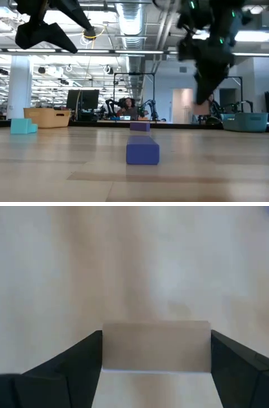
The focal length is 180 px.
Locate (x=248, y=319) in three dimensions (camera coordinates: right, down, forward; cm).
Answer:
(11.4, 1.3, 18.3)

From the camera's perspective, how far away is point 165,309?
0.588 ft

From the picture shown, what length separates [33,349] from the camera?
0.566ft

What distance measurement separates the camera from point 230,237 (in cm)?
18.4

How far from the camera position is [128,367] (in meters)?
0.099

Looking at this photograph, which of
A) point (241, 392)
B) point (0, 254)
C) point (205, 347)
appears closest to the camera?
point (241, 392)

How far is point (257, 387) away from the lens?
62mm

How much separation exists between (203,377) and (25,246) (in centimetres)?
21.4

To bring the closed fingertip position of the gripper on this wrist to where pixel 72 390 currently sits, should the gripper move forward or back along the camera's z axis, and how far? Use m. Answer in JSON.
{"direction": "back", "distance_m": 0.043}

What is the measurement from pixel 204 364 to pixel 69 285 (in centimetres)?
13.6

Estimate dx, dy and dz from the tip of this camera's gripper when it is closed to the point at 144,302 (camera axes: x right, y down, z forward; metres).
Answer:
(-0.001, -0.023, 0.069)

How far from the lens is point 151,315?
0.585 feet

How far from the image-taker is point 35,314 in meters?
0.173

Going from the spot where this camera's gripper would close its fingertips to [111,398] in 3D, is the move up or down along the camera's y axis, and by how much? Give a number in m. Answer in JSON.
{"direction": "down", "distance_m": 0.068}

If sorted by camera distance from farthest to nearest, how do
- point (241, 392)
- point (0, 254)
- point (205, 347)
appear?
1. point (0, 254)
2. point (205, 347)
3. point (241, 392)

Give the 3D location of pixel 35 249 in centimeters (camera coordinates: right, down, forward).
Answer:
(-9.4, -5.5, 17.4)

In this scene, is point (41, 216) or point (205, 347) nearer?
point (205, 347)

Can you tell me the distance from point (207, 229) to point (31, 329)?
19.7 centimetres

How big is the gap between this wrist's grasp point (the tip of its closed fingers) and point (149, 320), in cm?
6.9

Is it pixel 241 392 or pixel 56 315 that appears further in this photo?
pixel 56 315

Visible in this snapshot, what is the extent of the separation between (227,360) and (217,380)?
0.049 feet

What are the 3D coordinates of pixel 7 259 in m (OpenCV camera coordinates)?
(-0.121, -0.045, 0.173)

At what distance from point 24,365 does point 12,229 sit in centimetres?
12.9

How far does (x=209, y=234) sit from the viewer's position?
0.599 feet

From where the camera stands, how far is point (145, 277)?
17.9 cm

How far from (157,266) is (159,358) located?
4.14 inches

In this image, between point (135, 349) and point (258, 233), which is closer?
point (135, 349)
